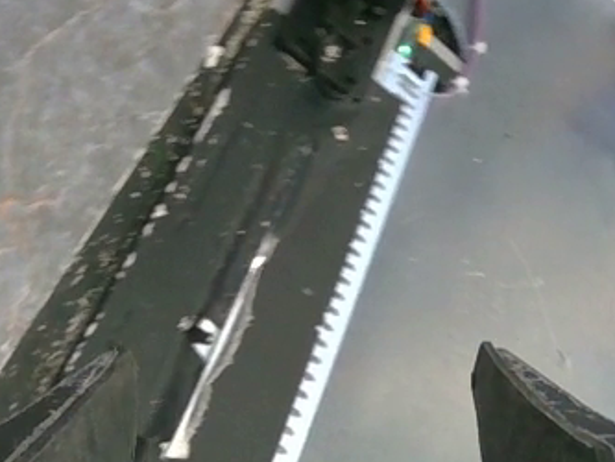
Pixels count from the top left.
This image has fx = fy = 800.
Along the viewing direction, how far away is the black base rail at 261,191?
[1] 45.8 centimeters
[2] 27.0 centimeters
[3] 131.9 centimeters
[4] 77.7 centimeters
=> [1] 45.8 centimeters
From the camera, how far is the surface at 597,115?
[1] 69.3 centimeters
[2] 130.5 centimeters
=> [1] 69.3 centimeters
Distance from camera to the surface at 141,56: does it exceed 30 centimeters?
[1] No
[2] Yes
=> [2] Yes
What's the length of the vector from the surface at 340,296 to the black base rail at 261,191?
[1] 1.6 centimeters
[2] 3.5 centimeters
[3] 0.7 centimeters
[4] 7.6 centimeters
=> [4] 7.6 centimeters
